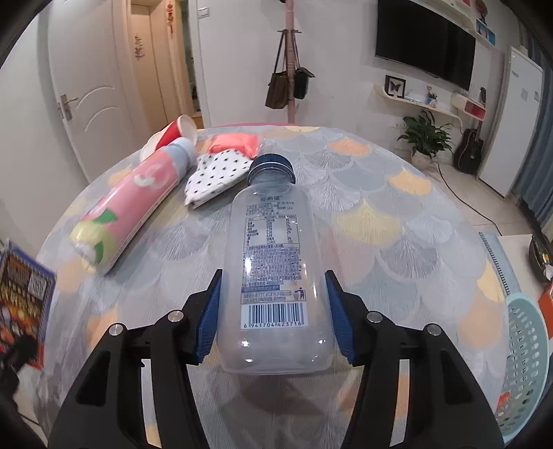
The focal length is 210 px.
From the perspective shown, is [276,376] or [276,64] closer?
[276,376]

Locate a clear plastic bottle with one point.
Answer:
(273, 263)

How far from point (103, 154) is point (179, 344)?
5.973 ft

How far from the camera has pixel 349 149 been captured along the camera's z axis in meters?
0.256

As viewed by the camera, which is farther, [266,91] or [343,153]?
[266,91]

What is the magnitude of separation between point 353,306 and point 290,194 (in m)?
0.076

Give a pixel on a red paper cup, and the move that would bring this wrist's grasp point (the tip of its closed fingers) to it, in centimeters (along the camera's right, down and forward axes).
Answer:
(173, 133), offset (-14.0, -15.9, 11.3)

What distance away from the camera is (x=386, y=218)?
17.6 cm

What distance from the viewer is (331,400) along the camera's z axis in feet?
0.284

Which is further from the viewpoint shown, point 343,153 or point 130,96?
point 130,96

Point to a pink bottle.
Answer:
(135, 197)

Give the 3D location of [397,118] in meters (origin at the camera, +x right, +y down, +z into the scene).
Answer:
(1.052, -0.928, 1.477)

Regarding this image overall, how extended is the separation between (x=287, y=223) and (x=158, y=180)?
0.463 ft

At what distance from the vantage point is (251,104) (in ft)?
4.822

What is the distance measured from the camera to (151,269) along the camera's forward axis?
0.493 feet

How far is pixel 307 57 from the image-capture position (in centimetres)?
118.4

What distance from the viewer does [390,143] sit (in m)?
1.661

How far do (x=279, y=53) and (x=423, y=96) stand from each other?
1.295m

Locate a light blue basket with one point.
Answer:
(525,356)

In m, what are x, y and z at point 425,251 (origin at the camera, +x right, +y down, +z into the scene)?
(0.126, 0.023, 0.148)

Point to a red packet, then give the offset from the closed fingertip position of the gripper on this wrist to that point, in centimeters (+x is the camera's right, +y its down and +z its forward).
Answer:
(235, 143), offset (-5.0, -13.2, 10.6)

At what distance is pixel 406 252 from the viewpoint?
149 mm

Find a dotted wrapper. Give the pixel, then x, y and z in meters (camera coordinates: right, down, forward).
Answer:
(218, 173), at (-0.059, -0.051, 0.202)
